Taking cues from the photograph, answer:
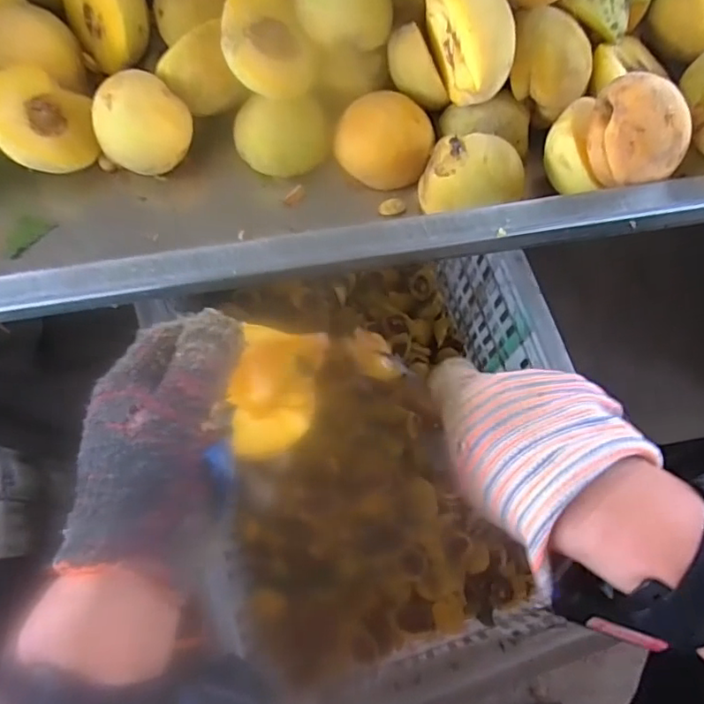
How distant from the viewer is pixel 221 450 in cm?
24.1

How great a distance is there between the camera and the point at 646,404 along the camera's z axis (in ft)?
2.511

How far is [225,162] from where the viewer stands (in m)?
0.414

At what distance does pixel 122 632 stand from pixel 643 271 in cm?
78.4

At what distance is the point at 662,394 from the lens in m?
0.754

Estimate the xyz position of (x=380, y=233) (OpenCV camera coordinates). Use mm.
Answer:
(16, -67, 322)

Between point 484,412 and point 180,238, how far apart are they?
23.5cm

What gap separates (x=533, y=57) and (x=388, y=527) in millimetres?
431

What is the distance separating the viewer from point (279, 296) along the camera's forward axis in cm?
77.7

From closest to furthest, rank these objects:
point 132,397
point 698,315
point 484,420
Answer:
point 132,397, point 484,420, point 698,315

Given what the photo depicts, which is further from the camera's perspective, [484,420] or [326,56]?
[326,56]

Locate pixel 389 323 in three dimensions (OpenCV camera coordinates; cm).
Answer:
(5.1, -3.8, 77.1)

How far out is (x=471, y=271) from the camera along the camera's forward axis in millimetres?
645

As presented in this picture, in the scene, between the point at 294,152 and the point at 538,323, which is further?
the point at 538,323

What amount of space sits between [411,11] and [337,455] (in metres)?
0.393

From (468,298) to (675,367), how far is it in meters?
0.325

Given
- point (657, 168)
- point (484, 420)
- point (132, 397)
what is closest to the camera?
point (132, 397)

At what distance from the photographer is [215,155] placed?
415 mm

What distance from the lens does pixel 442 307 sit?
755mm

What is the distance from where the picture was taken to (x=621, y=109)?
0.324 meters

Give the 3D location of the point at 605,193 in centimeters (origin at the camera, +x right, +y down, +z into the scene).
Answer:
(15.2, -9.5, 33.5)

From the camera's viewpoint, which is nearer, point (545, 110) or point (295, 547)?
point (545, 110)

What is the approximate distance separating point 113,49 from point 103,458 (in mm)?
316
